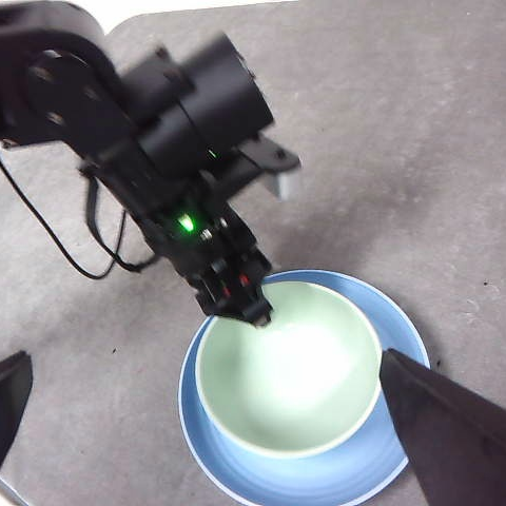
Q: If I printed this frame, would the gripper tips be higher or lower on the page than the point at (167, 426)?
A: Higher
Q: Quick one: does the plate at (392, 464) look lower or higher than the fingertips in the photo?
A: Lower
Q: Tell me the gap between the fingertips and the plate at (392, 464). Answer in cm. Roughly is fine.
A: Roughly 27 cm
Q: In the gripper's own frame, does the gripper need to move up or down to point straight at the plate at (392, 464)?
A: Down
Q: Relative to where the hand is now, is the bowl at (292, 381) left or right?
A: Right
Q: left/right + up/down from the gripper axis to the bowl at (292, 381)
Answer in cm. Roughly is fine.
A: Right 7 cm; down 17 cm
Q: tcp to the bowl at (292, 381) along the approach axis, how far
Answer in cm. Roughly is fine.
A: Roughly 23 cm
